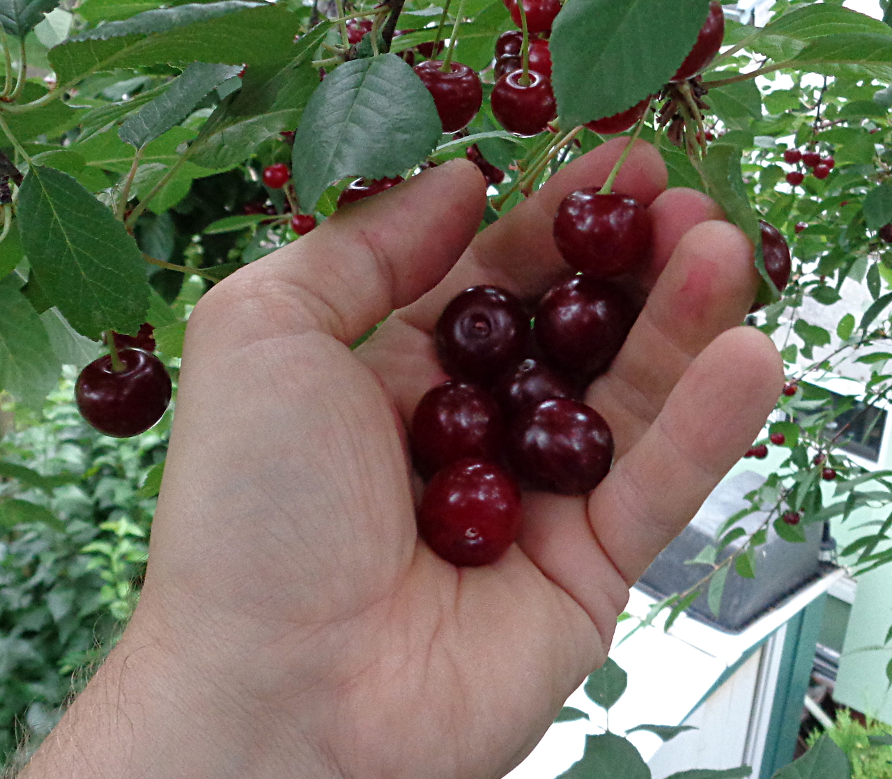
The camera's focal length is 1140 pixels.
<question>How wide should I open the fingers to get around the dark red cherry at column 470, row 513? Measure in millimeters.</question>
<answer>21 mm</answer>
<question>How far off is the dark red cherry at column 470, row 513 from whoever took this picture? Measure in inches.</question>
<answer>9.2 in</answer>
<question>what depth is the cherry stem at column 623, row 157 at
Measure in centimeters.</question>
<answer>22.4 cm</answer>
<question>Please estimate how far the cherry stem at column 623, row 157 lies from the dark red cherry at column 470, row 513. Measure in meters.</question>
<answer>0.077 m</answer>
